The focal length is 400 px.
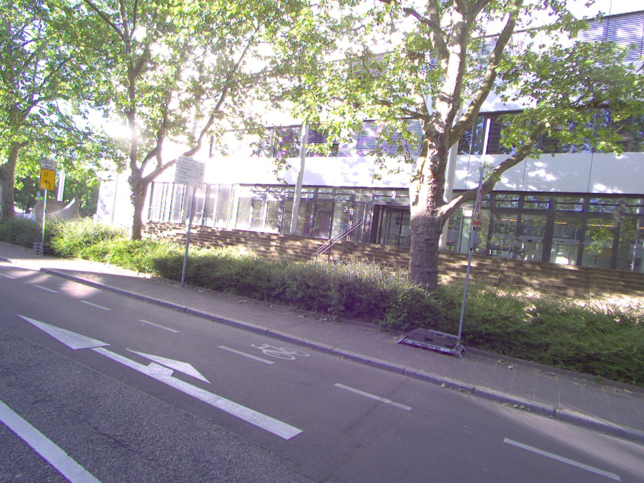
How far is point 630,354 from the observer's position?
264 inches

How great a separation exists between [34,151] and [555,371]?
2669 centimetres

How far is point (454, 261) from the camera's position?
1568 cm

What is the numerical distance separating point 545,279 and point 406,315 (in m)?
8.26

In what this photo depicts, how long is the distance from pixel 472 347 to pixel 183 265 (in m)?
8.29

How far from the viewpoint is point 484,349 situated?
24.8 feet

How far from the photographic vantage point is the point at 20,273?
10.5m

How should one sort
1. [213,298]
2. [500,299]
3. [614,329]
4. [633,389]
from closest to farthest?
[633,389]
[614,329]
[500,299]
[213,298]

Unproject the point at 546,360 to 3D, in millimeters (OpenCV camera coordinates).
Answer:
(3914, 1997, 7111)

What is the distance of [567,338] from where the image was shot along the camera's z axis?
283 inches

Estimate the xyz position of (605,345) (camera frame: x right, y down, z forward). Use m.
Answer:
(4.73, 1.68, 6.85)

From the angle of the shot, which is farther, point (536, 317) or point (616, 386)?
point (536, 317)

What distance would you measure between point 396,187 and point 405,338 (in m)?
15.0

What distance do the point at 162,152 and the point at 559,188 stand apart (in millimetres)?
17185

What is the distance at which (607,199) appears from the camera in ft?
69.8

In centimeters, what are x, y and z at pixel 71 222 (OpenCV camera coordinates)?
(-1142, -83, 1758)

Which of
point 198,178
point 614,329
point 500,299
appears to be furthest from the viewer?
point 198,178

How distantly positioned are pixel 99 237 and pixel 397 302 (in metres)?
11.8

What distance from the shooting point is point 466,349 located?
7509 millimetres

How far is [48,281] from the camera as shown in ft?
32.4

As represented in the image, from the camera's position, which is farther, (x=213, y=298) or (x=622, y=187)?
(x=622, y=187)

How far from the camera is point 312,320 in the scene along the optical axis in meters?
8.84
